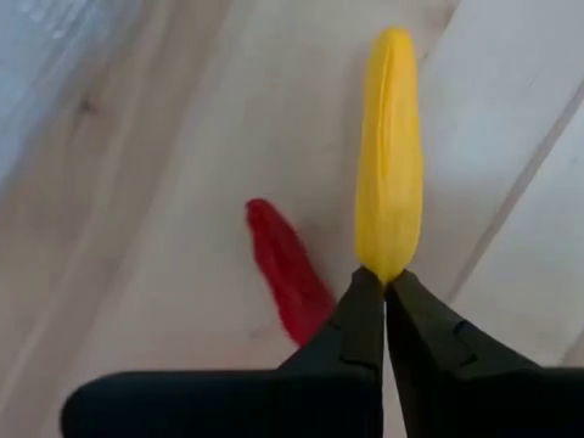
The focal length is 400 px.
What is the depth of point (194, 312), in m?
0.123
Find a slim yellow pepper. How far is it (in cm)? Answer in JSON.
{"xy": [391, 145], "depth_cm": 9.7}
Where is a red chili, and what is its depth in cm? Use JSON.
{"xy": [286, 274], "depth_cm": 11.5}
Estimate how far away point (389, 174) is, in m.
0.097
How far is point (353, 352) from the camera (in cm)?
6.3
